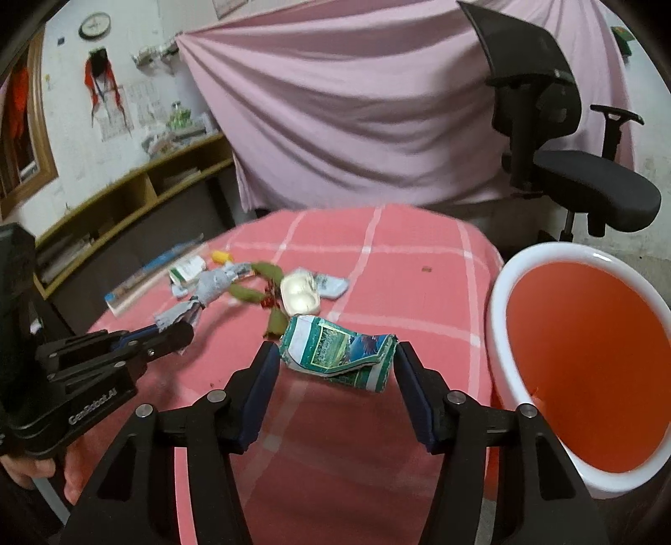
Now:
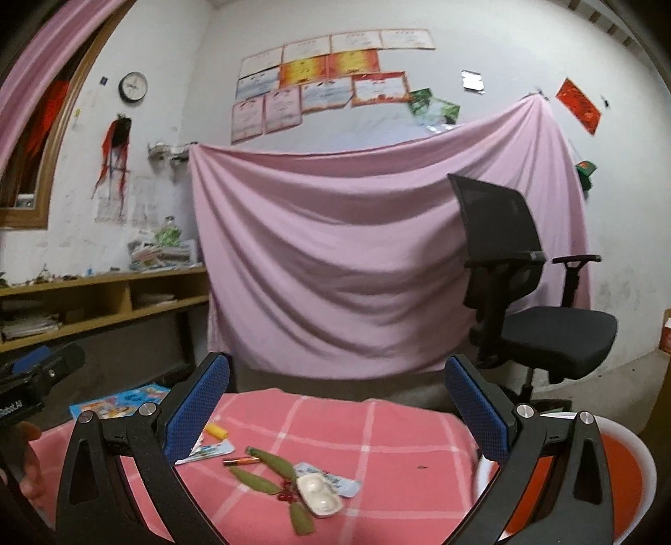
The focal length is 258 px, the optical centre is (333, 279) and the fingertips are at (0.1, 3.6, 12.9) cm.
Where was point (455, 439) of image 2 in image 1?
[471, 245]
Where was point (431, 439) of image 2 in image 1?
[443, 241]
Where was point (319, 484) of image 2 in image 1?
[303, 284]
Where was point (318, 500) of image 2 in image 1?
[295, 300]
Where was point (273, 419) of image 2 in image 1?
[277, 234]
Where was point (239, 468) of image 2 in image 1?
[236, 285]
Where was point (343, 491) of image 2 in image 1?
[329, 292]
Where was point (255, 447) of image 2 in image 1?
[252, 262]
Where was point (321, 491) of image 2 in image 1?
[303, 290]
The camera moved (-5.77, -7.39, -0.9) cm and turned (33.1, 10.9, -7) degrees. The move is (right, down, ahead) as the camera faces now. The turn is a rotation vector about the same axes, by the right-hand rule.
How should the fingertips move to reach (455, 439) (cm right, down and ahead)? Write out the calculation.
Match in image 1: (471, 245)
Lens distortion: too large to triangulate
Estimated depth ≈ 24.5 cm
Right of the camera ≈ 14.9 cm
Down from the camera ≈ 19.5 cm
Offset = (right, down, depth) - fingertips = (14.9, 19.5, 24.5) - (0.1, 3.6, 12.9) = (14.8, 15.9, 11.6) cm
Between the fingers? no
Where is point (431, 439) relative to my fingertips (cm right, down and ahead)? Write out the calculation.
Match in image 1: (443, 241)
Lens distortion: too large to triangulate
Estimated depth ≈ 24.8 cm
Right of the camera ≈ 11.8 cm
Down from the camera ≈ 19.0 cm
Offset = (right, down, depth) - fingertips = (11.8, 19.0, 24.8) - (0.1, 3.6, 12.9) = (11.7, 15.4, 11.9) cm
Between the fingers? no
